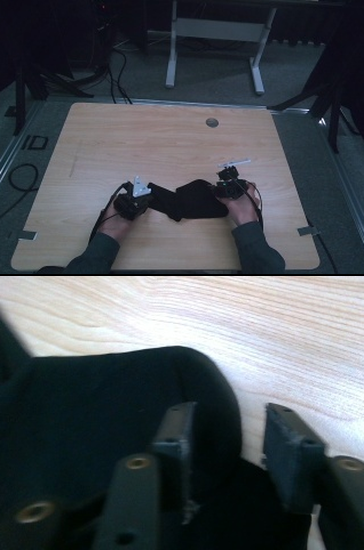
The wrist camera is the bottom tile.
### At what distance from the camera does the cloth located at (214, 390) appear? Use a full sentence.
From the viewpoint of this photo, the cloth located at (214, 390) is 11.5 centimeters away.

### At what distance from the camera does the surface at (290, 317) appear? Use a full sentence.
From the viewpoint of this photo, the surface at (290, 317) is 13.5 centimeters away.

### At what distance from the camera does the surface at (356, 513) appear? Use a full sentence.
From the viewpoint of this photo, the surface at (356, 513) is 4.8 centimeters away.

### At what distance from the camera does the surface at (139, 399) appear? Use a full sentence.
From the viewpoint of this photo, the surface at (139, 399) is 12.8 centimeters away.

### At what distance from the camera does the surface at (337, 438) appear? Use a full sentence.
From the viewpoint of this photo, the surface at (337, 438) is 11.4 centimeters away.

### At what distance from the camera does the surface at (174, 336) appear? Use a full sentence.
From the viewpoint of this photo, the surface at (174, 336) is 15.0 centimeters away.

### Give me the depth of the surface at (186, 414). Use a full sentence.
Relative to the camera, the surface at (186, 414) sits at a depth of 8.9 centimeters.

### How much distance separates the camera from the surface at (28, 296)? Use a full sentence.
Seen from the camera, the surface at (28, 296) lies at a depth of 18.6 centimeters.

